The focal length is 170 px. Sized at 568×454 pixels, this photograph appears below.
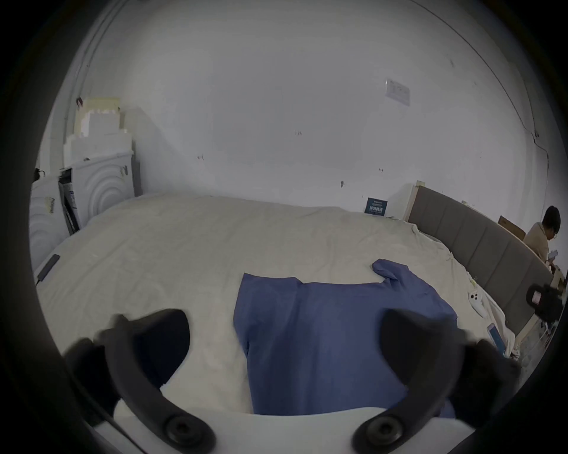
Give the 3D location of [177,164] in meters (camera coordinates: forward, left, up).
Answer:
(1.011, 0.780, 0.459)

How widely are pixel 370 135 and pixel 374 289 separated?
987mm

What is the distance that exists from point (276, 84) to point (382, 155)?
0.843 m

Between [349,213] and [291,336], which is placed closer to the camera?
[291,336]

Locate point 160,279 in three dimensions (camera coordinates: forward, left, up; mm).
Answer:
(353, 328, -137)

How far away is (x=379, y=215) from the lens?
1.149 metres

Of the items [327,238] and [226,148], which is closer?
[327,238]

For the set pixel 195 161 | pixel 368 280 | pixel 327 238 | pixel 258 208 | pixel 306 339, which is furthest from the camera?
pixel 195 161

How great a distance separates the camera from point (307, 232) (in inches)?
28.12

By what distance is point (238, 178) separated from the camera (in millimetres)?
1061

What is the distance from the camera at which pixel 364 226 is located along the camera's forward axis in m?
0.852

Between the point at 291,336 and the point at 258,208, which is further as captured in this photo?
the point at 258,208

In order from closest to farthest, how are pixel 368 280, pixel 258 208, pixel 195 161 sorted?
pixel 368 280
pixel 258 208
pixel 195 161

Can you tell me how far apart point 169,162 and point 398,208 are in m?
1.781

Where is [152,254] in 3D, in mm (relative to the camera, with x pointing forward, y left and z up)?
(429, 425, -85)

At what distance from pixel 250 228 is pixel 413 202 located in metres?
1.164

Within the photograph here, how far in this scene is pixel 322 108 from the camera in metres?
0.857

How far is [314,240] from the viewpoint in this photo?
653 mm

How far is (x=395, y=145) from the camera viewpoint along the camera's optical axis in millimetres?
924

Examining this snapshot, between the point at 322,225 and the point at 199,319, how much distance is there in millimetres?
661

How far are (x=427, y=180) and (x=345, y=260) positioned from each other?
117.0cm

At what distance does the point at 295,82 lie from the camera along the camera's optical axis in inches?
31.01

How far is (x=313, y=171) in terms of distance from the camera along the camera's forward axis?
103.6 centimetres
